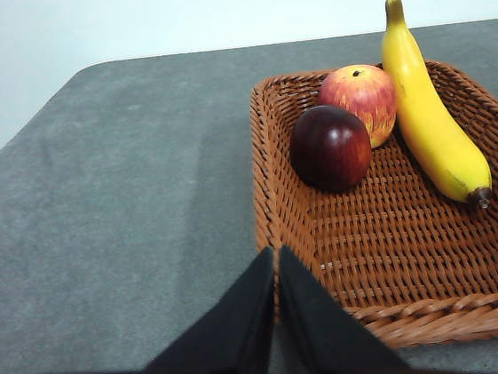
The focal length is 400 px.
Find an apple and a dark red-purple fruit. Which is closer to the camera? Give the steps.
Apple: pixel (361, 89), depth: about 33.5 cm
Dark red-purple fruit: pixel (329, 143), depth: about 29.6 cm
Comparison: 29.6 < 33.5
Closer to the camera: dark red-purple fruit
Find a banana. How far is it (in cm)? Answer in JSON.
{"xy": [450, 158], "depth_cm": 29.2}
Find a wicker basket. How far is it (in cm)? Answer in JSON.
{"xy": [426, 267], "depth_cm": 25.6}
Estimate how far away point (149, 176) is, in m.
0.384
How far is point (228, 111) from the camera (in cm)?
49.4
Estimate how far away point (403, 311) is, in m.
0.172
